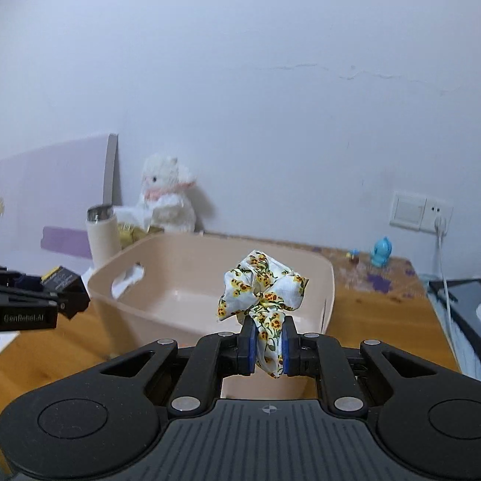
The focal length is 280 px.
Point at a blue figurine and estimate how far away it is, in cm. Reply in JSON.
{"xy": [382, 252], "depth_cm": 61.5}
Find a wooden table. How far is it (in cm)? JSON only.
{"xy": [378, 315], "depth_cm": 46.8}
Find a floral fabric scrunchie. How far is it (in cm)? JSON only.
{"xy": [262, 292], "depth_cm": 14.6}
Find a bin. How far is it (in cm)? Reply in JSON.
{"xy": [212, 278], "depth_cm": 45.7}
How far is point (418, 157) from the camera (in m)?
0.575
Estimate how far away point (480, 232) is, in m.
0.615
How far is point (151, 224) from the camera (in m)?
0.598
